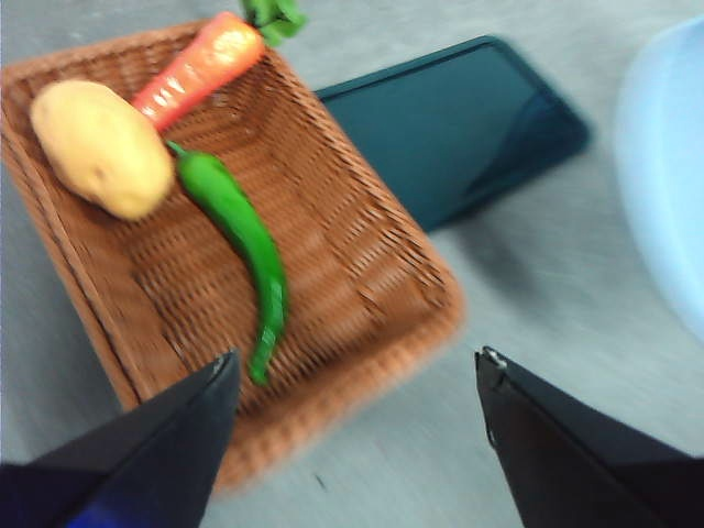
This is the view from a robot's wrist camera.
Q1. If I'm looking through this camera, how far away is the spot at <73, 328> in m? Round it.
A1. 0.31 meters

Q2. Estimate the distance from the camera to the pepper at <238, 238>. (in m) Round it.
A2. 0.33 meters

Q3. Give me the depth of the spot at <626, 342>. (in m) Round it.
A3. 0.39 meters

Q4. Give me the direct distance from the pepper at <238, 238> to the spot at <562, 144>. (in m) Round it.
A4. 0.32 meters

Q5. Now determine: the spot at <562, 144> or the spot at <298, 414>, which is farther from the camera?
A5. the spot at <562, 144>

